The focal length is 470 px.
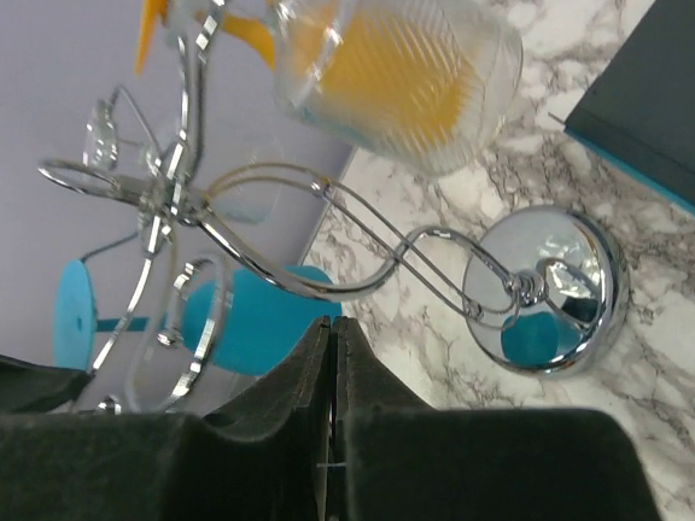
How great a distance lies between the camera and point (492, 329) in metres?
0.417

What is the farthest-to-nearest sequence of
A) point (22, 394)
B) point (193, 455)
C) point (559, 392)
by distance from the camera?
1. point (559, 392)
2. point (22, 394)
3. point (193, 455)

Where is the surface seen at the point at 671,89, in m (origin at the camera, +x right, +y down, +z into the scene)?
(0.213, -0.112, 0.305)

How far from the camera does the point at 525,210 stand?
0.416 m

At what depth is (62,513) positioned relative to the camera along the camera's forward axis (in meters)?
0.030

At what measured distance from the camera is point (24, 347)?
66.9 centimetres

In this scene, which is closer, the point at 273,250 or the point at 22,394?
the point at 22,394

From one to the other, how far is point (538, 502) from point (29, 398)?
0.774 feet

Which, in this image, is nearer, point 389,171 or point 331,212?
point 389,171

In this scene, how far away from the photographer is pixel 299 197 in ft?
2.354

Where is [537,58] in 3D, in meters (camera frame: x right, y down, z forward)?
(0.180, -0.191, 0.442)

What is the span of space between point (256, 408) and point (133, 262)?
0.656 metres

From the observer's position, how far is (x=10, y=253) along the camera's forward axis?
23.13 inches

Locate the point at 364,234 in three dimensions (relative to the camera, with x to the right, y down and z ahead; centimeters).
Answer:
(2.3, -3.4, 61.5)

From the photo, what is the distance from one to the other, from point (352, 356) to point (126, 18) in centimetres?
54.4

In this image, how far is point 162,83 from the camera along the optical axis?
0.559m

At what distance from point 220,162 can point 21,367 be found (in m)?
0.456

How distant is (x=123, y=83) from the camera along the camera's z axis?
1.776 ft

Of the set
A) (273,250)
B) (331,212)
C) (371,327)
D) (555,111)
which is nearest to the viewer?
(555,111)

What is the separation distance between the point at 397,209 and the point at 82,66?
384 millimetres

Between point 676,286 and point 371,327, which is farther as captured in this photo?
point 371,327

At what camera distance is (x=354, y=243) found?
0.634 metres

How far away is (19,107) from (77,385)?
17.24 inches
